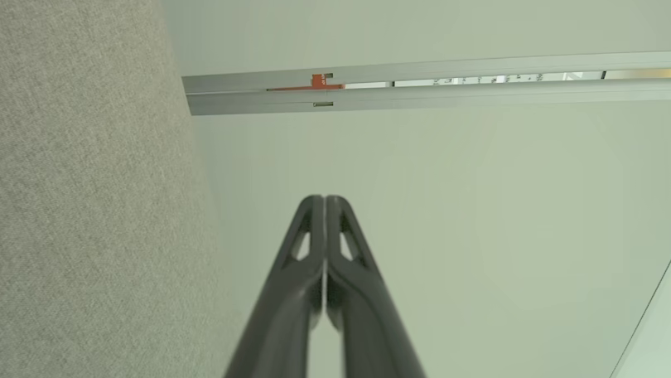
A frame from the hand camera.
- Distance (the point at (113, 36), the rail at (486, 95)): 610 mm
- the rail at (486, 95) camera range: 702 mm
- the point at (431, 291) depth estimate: 946 mm
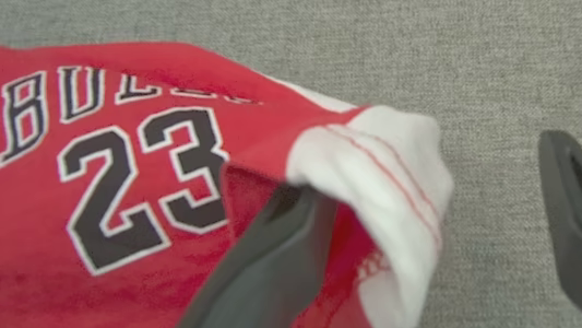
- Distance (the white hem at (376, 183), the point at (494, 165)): 79 mm
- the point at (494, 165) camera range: 154 mm
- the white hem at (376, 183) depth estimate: 90 mm
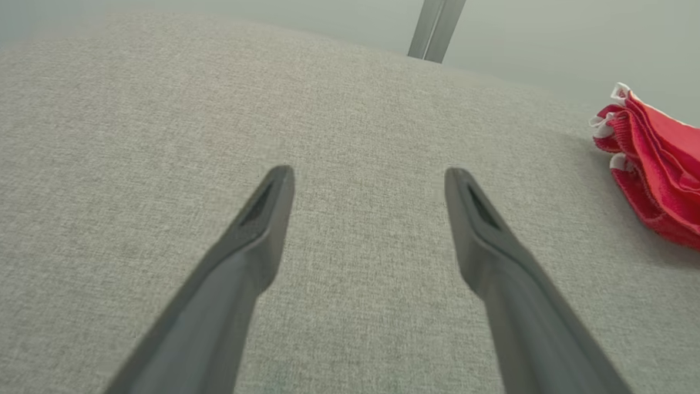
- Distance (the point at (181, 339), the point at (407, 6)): 729 mm
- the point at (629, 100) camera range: 279 mm
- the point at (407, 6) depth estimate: 669 mm
